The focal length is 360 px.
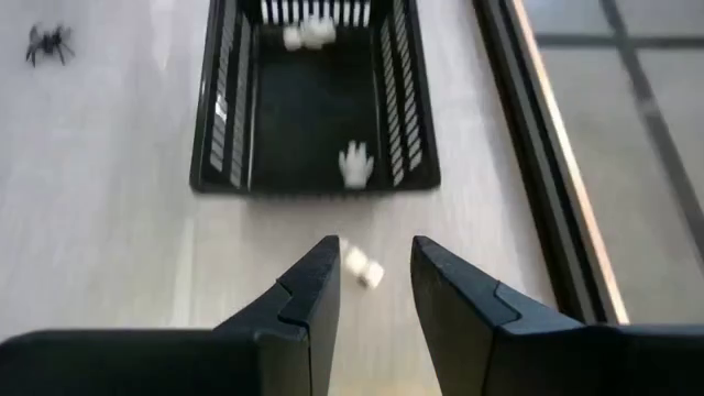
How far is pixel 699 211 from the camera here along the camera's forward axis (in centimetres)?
120.6

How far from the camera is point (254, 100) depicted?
0.737 feet

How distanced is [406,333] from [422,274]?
0.368 ft

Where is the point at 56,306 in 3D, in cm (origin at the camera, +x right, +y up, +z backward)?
(-15.1, -5.7, -18.2)

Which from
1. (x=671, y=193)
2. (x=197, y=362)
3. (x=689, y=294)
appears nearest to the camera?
(x=197, y=362)

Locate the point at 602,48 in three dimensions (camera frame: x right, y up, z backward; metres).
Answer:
(1.011, 0.591, -1.418)

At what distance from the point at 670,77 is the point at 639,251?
787 mm

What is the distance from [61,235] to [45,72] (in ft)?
0.37

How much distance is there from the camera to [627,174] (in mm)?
1224

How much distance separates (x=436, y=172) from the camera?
0.539ft

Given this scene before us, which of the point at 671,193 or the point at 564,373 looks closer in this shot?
the point at 564,373

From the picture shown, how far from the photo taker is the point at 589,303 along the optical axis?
0.639ft

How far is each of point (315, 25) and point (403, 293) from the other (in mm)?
177

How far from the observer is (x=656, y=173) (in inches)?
48.83

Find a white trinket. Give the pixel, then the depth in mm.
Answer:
(361, 267), 201 mm

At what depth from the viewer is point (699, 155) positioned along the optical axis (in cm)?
128.9

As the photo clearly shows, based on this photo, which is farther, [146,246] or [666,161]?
[666,161]

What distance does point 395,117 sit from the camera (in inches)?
8.35
